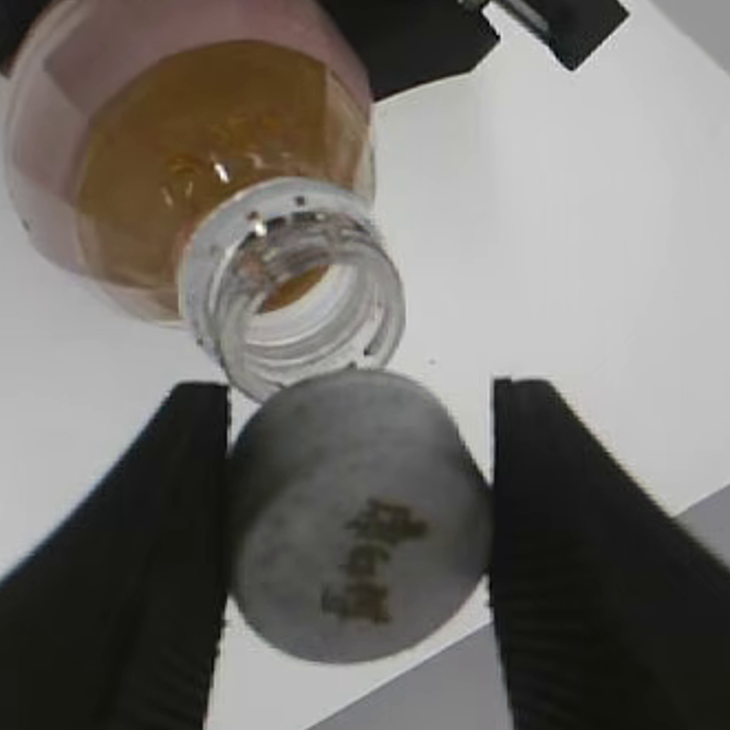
Question: If I'm looking through this camera, how far away is the cap?
Answer: The camera sees the cap at a depth of 4.3 inches.

Question: 0.4 inches of clearance, enough for the cap? Yes or no?
Answer: No.

